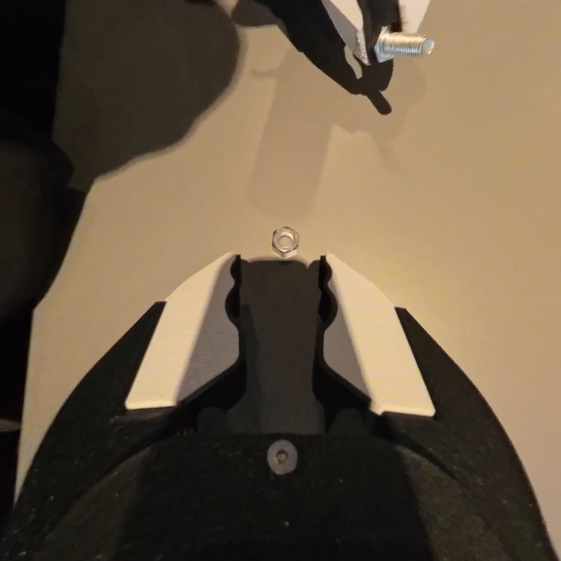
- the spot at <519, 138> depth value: 172 millimetres
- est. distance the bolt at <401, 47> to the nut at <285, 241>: 125 millimetres
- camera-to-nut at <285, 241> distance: 176 millimetres
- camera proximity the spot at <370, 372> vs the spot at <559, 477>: the spot at <370, 372>
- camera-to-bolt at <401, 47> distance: 141 millimetres
